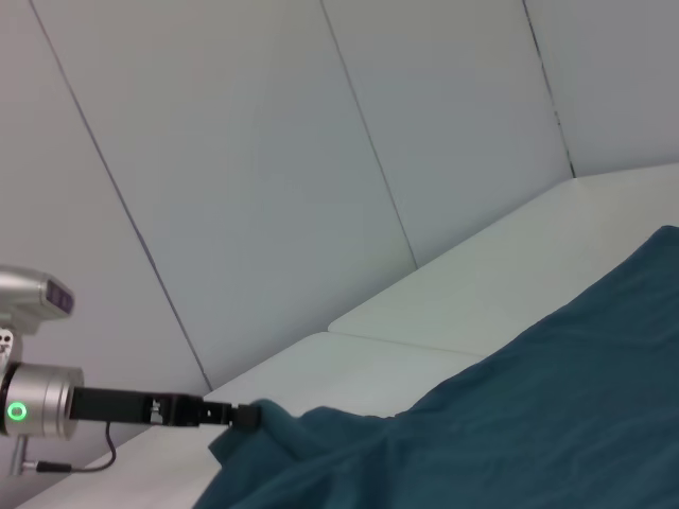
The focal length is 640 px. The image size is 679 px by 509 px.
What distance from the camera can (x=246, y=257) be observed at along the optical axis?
3.018 ft

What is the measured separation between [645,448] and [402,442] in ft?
0.57

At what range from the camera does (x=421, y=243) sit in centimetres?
107.7

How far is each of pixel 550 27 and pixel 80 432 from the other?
0.97 meters

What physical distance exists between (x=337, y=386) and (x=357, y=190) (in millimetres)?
392

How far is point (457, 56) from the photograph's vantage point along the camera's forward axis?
109.3 cm

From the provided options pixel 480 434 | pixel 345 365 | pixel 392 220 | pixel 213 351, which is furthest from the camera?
pixel 392 220

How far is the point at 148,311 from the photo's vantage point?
0.85m

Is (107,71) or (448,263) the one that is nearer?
(107,71)

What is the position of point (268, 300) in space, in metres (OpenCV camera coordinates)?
(-0.112, 0.063, 0.939)

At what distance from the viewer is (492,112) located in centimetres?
113.4

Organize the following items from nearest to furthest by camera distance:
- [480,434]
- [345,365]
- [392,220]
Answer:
1. [480,434]
2. [345,365]
3. [392,220]

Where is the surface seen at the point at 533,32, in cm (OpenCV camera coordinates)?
(33.4, -40.3, 115.7)

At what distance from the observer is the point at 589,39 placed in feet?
3.52

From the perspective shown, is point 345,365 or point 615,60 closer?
point 345,365

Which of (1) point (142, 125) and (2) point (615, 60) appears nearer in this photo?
(1) point (142, 125)

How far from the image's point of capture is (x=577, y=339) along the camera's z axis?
1.918ft

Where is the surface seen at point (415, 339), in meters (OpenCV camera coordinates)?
(0.081, 0.096, 0.749)

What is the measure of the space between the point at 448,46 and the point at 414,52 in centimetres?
7.1

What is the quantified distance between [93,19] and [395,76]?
0.46 meters

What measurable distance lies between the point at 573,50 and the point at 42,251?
889mm

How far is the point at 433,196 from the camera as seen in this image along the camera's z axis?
3.556 feet

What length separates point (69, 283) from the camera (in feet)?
2.63
